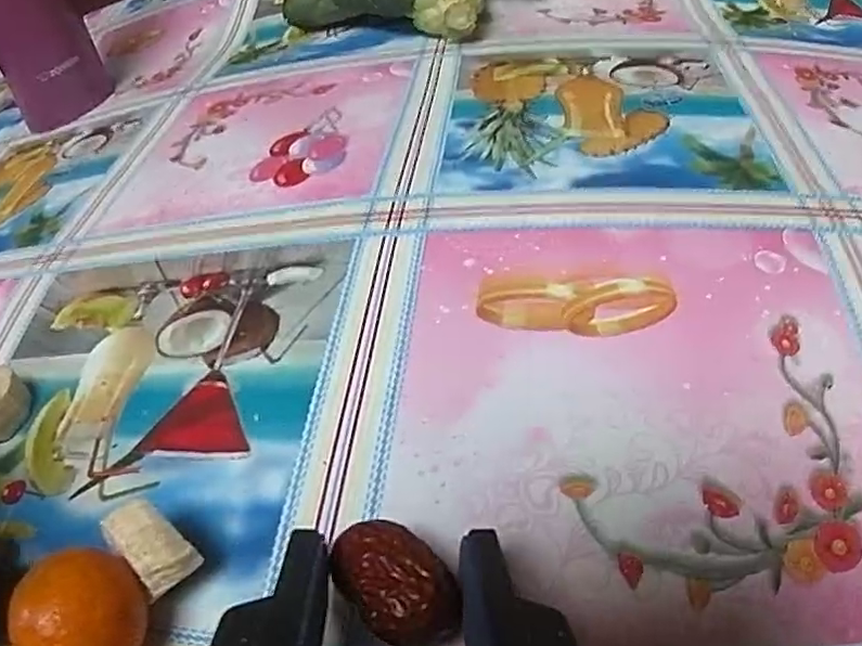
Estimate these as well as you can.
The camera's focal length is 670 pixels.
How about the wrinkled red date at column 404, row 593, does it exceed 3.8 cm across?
no
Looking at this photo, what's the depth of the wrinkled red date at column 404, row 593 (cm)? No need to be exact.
About 12 cm from the camera.
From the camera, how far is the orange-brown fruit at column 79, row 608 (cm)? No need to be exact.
It's 12 cm away.
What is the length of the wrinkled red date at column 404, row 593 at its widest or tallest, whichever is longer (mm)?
27 mm.
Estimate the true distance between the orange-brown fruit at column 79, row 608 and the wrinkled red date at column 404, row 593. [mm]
Roughly 63 mm.
